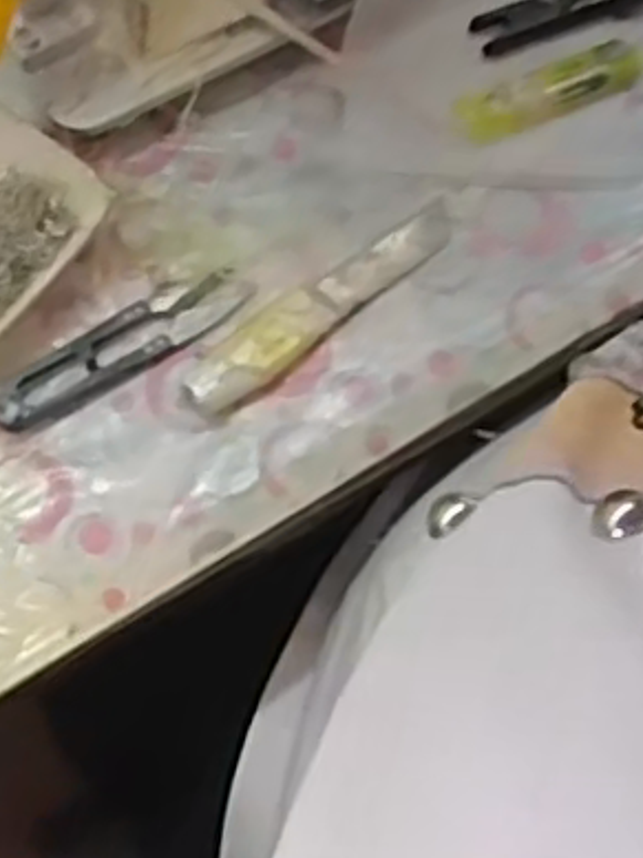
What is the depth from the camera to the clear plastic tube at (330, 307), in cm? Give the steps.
Edges: (192, 405), (443, 202)
Real size across the view: about 12.0 cm
Size in the image = sqrt((443 - 192)^2 + (405 - 202)^2) = 323 px
Focal length: about 1360 px
Depth = focal length * real size / size in the image = 1360 * 12.0 / 323 = 50.5 cm
